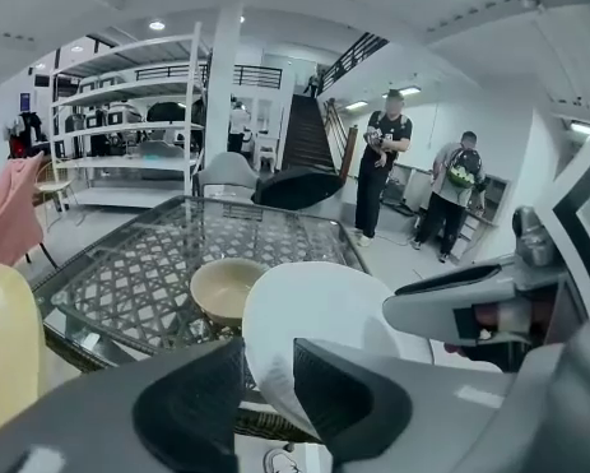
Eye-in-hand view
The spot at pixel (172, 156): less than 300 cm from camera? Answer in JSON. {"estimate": true}
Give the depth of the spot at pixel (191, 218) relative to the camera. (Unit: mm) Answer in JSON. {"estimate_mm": 495}
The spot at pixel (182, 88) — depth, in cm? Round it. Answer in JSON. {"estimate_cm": 144}
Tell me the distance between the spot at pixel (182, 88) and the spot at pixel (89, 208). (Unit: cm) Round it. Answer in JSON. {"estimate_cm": 191}
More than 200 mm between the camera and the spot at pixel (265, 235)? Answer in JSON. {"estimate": true}
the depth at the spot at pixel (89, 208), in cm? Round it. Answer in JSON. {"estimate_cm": 165}
